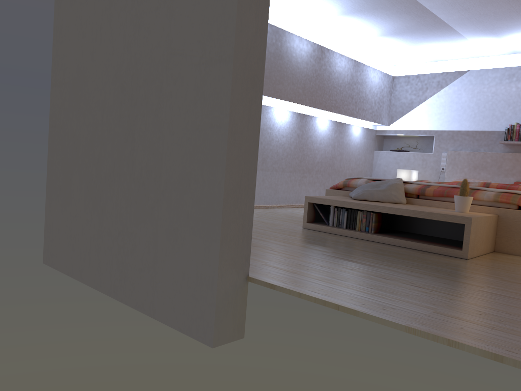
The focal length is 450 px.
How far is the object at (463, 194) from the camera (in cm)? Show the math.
Edges: (467, 179), (456, 212)
Actual size ≈ 28.0 cm
Apparent size = √((467 - 456)² + (212 - 179)²) = 35 px
Distance from the camera = focal length · actual size / apparent size = 450 · 28.0 / 35 = 360.0 cm
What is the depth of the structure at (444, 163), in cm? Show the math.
Edges: (444, 152), (442, 172)
Actual size ≈ 30.7 cm
Apparent size = √((444 - 442)² + (172 - 152)²) = 20 px
Distance from the camera = focal length · actual size / apparent size = 450 · 30.7 / 20 = 690.8 cm
